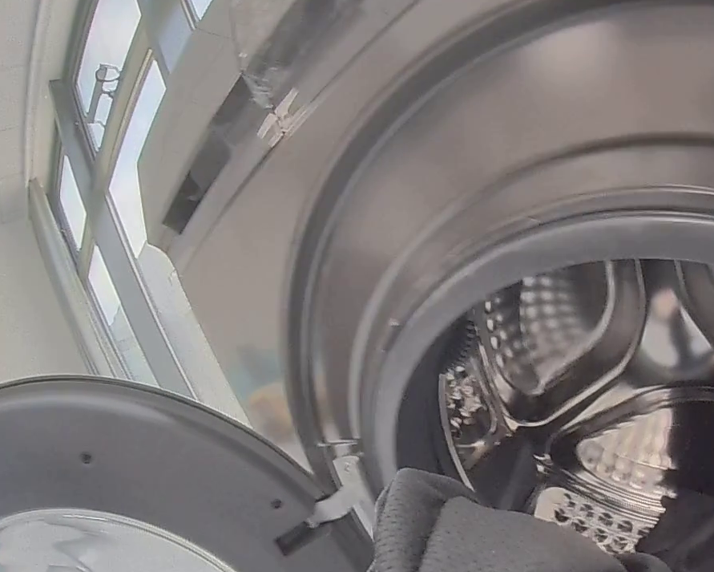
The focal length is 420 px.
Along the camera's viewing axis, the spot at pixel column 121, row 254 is two hundred fifty-seven centimetres out.
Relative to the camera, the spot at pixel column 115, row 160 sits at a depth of two hundred thirty-three centimetres.
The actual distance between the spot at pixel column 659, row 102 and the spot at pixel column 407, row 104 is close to ten centimetres.
